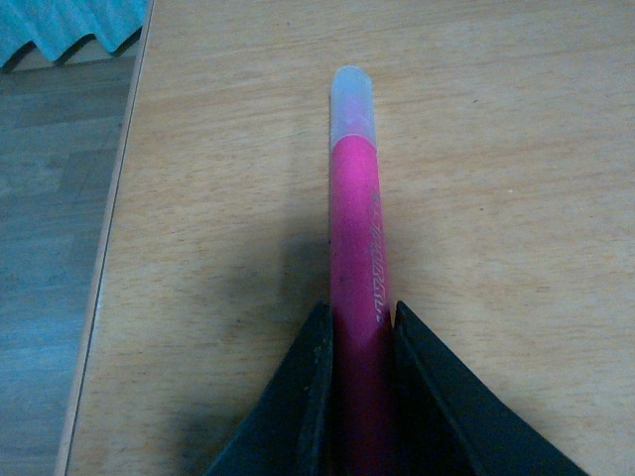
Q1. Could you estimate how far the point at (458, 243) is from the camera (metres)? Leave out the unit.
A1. 0.120

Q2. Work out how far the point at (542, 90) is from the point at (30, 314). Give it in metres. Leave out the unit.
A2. 0.824

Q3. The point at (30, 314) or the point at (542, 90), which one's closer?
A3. point at (542, 90)

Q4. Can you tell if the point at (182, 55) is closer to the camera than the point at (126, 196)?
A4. Nope

